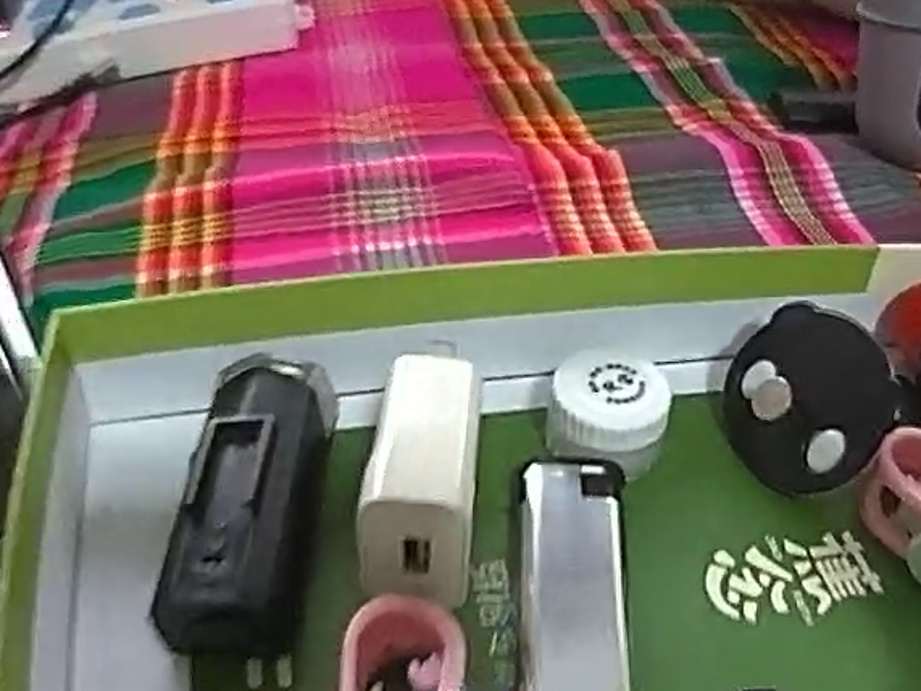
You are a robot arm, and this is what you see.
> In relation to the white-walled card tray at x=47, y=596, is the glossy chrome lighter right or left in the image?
Right
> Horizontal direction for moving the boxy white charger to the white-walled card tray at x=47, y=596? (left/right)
Left
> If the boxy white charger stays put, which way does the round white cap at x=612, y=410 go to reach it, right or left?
Left
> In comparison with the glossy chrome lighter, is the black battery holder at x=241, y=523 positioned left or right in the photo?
Left
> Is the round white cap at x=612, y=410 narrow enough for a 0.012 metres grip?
No
